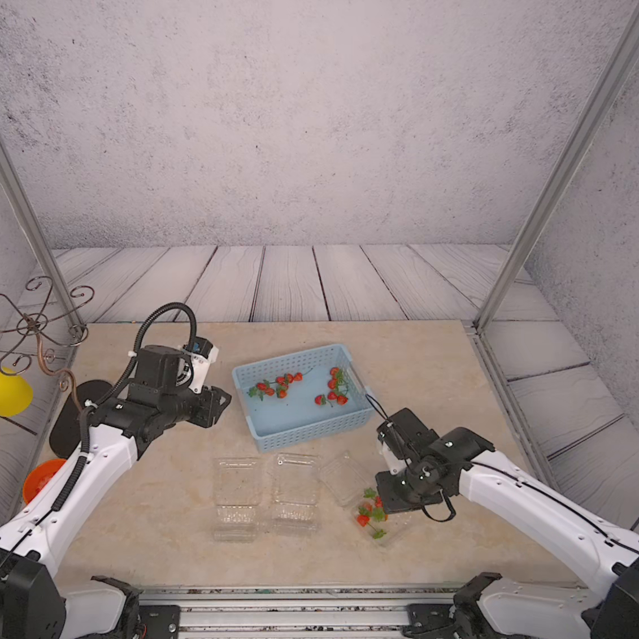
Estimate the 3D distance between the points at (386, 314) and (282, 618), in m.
0.838
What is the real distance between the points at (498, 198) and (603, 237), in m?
0.233
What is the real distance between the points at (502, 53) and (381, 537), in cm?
92.9
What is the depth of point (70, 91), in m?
0.818
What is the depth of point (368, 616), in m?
0.773
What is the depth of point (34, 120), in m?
0.854
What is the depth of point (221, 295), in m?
1.193
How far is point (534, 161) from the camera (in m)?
0.922
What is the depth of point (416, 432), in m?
0.651
